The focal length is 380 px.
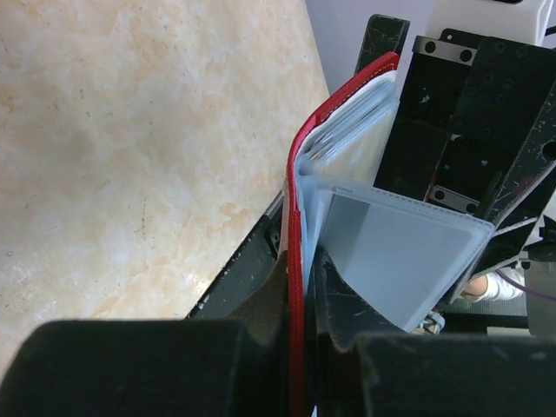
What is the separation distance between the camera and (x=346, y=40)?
2.174 feet

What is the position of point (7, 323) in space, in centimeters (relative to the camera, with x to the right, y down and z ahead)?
(-15.1, 6.5, 22.1)

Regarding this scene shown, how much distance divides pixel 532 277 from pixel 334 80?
73.5 centimetres

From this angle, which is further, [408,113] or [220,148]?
[220,148]

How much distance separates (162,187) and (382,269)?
237 mm

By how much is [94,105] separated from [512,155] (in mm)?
271

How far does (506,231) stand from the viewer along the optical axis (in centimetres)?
18.6

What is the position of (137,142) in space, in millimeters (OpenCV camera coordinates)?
(-111, -53, 307)

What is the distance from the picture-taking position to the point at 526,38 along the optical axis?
0.592 ft

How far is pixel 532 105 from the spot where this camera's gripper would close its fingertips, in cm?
13.6

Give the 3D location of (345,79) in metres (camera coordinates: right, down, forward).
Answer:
(0.128, -0.244, 0.701)

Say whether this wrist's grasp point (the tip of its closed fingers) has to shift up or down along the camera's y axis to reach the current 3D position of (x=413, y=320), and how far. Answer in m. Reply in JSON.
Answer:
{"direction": "down", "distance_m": 0.025}

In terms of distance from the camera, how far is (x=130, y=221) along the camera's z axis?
0.297 meters

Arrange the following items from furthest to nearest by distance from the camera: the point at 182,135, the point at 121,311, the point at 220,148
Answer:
the point at 220,148 → the point at 182,135 → the point at 121,311

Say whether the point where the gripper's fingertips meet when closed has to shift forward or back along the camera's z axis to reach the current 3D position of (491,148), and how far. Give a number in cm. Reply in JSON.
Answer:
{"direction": "forward", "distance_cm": 4.2}

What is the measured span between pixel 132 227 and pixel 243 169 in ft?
0.539

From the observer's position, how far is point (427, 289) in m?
0.137

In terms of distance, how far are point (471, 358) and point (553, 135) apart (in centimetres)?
17.3

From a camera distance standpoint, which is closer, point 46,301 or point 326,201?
point 326,201

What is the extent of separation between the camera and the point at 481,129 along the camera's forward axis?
0.190m

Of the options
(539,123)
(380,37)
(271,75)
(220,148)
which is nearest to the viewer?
(539,123)

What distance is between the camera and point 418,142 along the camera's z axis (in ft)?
0.692

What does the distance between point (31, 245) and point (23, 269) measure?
0.048ft

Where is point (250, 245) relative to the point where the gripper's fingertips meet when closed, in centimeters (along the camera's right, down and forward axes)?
(-4.2, 2.3, 28.5)

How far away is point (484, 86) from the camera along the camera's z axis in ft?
0.604

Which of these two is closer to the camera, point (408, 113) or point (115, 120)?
point (408, 113)

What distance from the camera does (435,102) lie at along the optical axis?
0.206 metres
